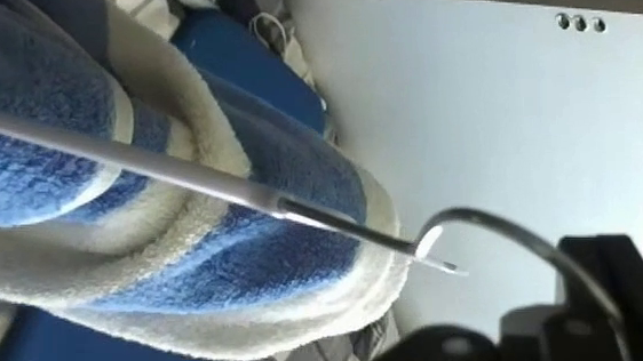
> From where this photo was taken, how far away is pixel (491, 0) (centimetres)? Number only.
117.7
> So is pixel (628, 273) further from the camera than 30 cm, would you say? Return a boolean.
false
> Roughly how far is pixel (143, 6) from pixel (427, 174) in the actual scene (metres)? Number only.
0.591
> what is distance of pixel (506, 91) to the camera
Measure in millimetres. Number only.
1258
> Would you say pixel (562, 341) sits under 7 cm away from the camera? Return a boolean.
false
